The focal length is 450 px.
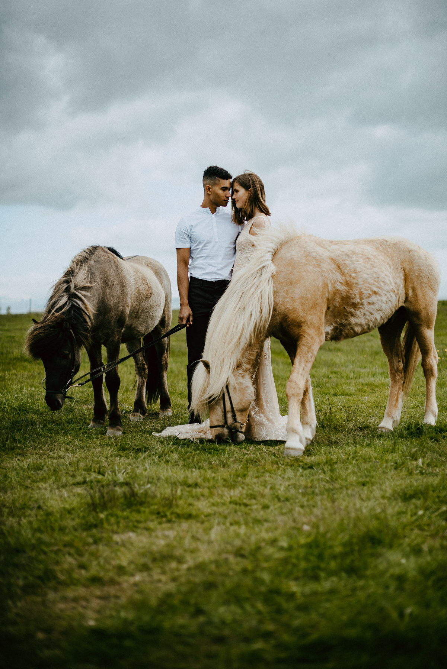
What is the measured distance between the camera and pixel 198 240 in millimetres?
5016

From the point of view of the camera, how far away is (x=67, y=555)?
7.27ft

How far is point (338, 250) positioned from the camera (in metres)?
4.44

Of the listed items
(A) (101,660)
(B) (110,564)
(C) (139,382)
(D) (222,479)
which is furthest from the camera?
(C) (139,382)

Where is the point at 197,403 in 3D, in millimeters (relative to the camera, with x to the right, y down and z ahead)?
(-240, 648, 4191)

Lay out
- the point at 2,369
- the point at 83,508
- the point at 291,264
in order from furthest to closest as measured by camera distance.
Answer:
the point at 2,369 > the point at 291,264 > the point at 83,508

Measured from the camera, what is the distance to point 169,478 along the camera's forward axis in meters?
3.30

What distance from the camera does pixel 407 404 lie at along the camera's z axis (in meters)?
6.38

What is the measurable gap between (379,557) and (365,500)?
0.76 meters

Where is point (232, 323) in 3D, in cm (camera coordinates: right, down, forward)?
(8, -10, 406)

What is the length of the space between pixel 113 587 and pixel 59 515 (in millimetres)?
887

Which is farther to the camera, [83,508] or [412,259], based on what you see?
[412,259]

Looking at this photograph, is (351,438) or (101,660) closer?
(101,660)

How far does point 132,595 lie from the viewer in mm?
1875

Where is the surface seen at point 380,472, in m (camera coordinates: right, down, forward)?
(1.17, 1.03, 3.33)

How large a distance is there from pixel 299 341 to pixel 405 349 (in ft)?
6.50

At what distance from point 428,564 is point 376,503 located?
72 centimetres

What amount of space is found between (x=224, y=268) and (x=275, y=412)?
1.69m

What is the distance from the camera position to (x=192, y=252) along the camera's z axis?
508 cm

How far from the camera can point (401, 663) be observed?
4.79ft

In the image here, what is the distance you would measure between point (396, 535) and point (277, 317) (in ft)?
7.23

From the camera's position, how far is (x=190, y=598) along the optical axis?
182 cm

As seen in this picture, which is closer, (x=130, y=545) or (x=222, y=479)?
(x=130, y=545)
